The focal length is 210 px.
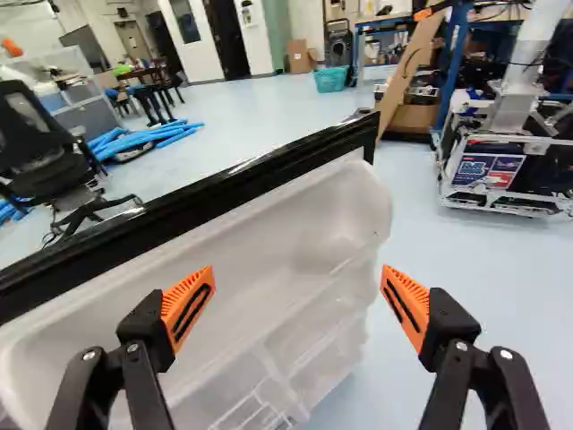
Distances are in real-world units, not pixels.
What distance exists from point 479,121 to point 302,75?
5.213 m

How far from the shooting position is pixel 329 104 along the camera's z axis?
3119mm

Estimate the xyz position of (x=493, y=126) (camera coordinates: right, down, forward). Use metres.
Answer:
(0.997, -0.486, 1.050)

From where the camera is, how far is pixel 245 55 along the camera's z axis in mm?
5526

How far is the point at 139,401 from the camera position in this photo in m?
0.081

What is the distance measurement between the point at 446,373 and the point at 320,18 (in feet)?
22.871

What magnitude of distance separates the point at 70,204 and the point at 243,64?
590.5 cm

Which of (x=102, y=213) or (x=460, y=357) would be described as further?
(x=102, y=213)

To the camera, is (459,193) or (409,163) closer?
(459,193)

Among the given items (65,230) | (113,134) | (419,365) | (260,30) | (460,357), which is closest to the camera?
(460,357)

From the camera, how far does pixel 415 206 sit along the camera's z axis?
4.350ft

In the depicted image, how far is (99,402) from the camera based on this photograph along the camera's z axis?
9.4 cm

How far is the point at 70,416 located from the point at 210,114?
14.072 ft

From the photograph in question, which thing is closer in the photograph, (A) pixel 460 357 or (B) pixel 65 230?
(A) pixel 460 357

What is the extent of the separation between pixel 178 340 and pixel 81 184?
1916mm

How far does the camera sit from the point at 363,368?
0.698m

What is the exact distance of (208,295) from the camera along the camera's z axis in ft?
0.568

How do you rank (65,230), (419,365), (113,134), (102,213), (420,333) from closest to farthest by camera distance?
(420,333) → (419,365) → (65,230) → (102,213) → (113,134)

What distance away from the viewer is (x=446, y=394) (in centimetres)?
8.4

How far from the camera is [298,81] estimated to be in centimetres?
471.7

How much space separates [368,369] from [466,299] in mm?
536

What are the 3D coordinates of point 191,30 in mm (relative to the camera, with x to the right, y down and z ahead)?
(-2742, -5054, 5488)

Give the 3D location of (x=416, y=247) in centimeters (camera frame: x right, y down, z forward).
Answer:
(62.8, 12.6, 110.2)
